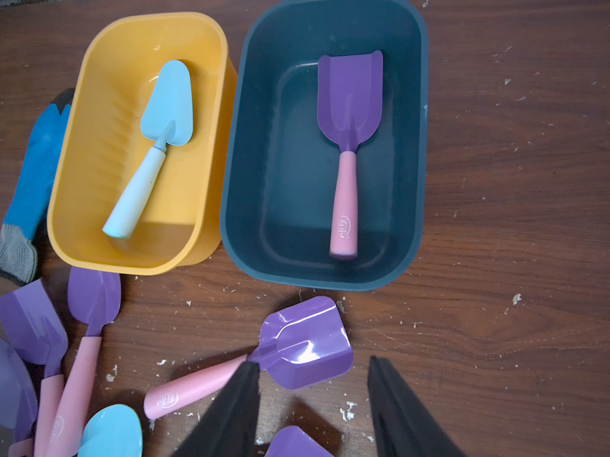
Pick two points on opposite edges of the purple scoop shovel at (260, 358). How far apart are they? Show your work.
True size: about 20.1 cm
Opposite edges: (145, 397), (345, 330)
Apparent size = sqrt((345 - 145)^2 + (397 - 330)^2) = 211 px
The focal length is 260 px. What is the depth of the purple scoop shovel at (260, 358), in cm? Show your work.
Depth = focal length * true size / apparent size = 260 * 20.1 / 211 = 24.8 cm
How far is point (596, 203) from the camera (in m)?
0.239
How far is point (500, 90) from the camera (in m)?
0.269
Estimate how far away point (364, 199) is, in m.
0.269
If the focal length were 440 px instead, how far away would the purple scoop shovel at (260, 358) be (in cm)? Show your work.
Depth = focal length * true size / apparent size = 440 * 20.1 / 211 = 41.9 cm
